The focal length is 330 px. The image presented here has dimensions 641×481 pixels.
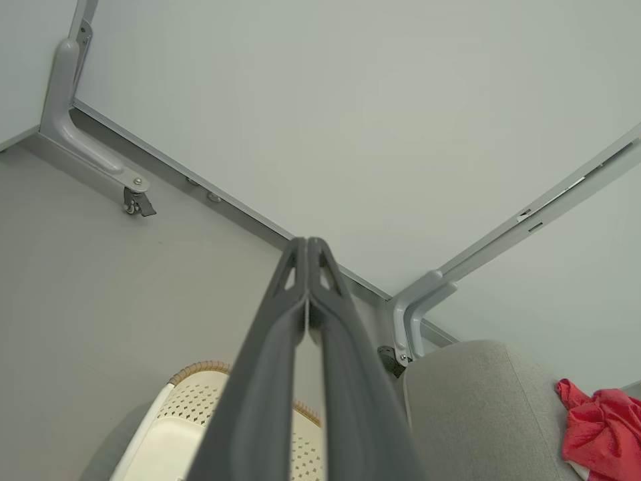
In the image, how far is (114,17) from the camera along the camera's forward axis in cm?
53.2

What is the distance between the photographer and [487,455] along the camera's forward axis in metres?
0.507

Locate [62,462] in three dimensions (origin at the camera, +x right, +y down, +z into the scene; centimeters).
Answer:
(-31.6, 27.5, 37.2)

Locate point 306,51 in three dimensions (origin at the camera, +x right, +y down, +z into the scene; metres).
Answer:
(-0.024, -0.339, 0.574)

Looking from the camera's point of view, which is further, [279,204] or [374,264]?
[374,264]

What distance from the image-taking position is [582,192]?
0.749m

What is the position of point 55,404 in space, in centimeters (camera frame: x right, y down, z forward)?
(-34.6, 21.7, 39.9)

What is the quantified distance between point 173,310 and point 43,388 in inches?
8.67

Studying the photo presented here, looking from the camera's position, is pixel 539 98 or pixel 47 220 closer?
pixel 47 220

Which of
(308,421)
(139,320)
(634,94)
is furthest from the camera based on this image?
(634,94)

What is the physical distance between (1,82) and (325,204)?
1.975 feet

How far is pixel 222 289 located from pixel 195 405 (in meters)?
0.276

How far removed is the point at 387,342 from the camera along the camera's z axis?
934 mm

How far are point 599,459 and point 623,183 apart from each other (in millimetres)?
586

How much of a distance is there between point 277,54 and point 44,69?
374 millimetres

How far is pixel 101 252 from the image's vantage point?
0.559 m

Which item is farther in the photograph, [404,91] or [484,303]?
[484,303]

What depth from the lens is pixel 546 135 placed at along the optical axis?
2.191ft

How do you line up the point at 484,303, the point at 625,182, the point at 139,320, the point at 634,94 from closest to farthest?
the point at 139,320
the point at 634,94
the point at 625,182
the point at 484,303

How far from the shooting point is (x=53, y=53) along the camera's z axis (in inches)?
17.58

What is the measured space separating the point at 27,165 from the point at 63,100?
0.515 ft

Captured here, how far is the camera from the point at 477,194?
75.7 centimetres

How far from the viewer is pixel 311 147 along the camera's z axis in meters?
0.689
